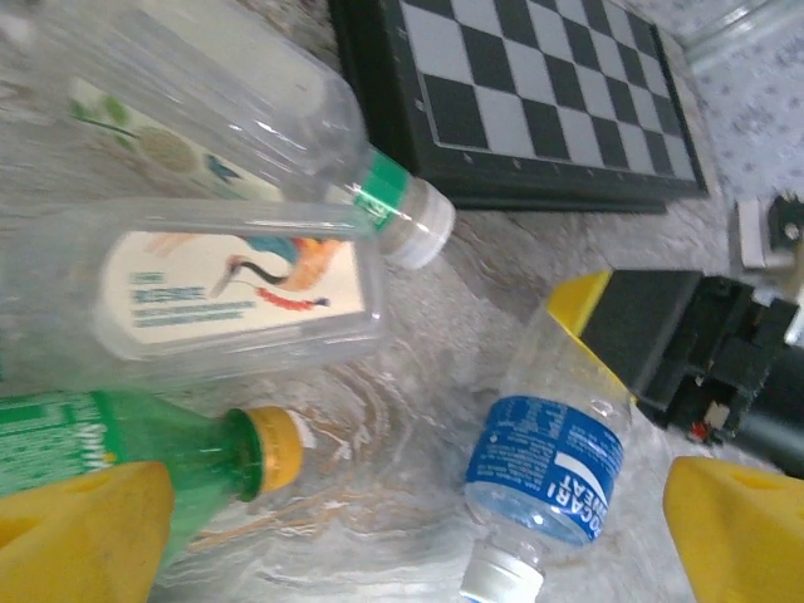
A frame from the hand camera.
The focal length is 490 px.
**The blue label at column 540, row 449 stays put; if you carried the green plastic bottle at column 241, row 455 there, would you move it right or left across the image?**
Right.

**In the photo, is the black-and-white chessboard at column 518, row 103 right or left of the green plastic bottle at column 241, row 455?**
Right.

**To end up at the black-and-white chessboard at column 518, row 103, does the green plastic bottle at column 241, row 455 have to move farther from the camera or closer to it?**
Farther.

**To reach the black-and-white chessboard at column 518, row 103, does the gripper need to move down or up in the image?**
Up.

**Would moving the gripper ahead by 15 cm leave its fingertips short of the blue label at column 540, row 449? Write 1 for yes and 0 for no.**
0

**To get to the blue label at column 540, row 449, does the black-and-white chessboard at column 518, row 103 need to travel up or down in the frame?**
Down.

